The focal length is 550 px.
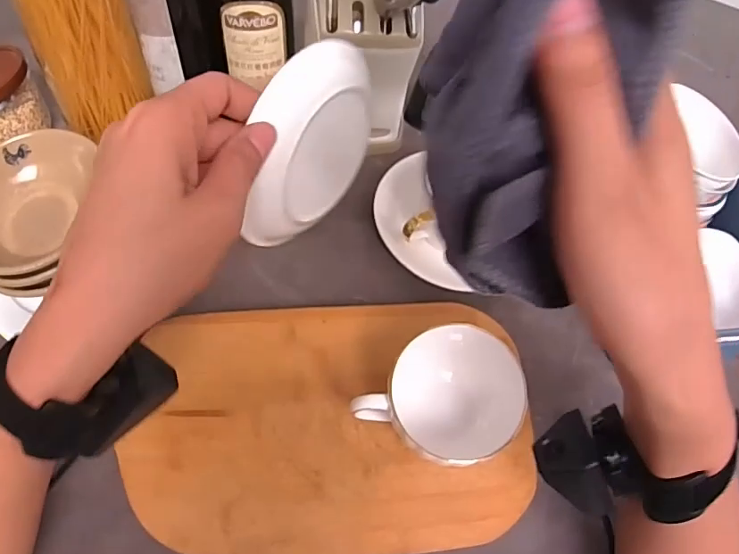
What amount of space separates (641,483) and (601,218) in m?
0.146

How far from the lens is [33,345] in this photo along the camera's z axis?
0.197m

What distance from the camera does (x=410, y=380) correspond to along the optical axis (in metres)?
0.336

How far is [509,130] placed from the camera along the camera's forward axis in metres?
0.163

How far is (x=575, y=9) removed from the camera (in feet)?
0.432

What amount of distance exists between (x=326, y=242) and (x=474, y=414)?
18.9 cm

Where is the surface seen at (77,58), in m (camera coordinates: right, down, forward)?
(-0.243, -0.192, 0.397)

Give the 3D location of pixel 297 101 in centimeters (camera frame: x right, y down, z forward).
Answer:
(-3.5, -9.1, 27.3)

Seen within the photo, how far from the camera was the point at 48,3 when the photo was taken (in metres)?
0.340

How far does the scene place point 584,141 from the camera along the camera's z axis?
148 millimetres

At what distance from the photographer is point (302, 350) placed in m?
0.393

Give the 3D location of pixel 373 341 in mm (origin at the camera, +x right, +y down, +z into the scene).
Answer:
(4, 48, 407)

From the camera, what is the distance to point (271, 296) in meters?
0.434

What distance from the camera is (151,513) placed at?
0.322 m

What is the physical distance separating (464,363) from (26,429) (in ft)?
0.825
